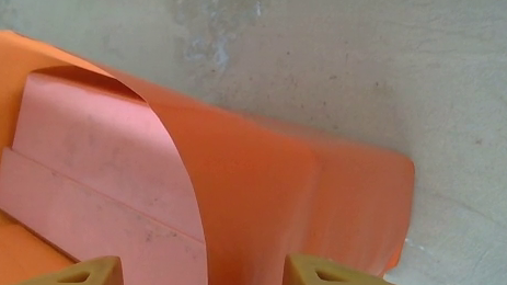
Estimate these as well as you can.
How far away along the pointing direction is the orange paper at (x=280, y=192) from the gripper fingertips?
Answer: Looks like 1.6 cm.
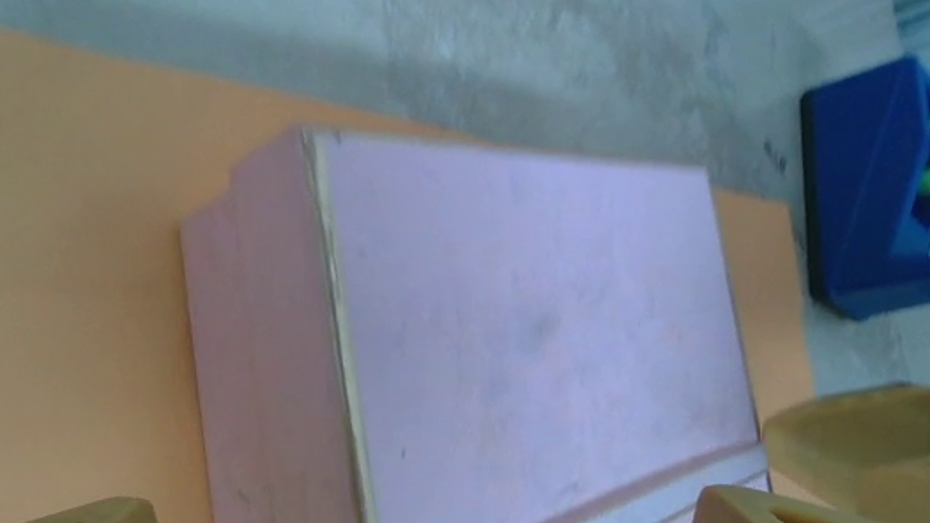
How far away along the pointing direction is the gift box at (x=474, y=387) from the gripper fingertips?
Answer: Looks like 4.7 cm.
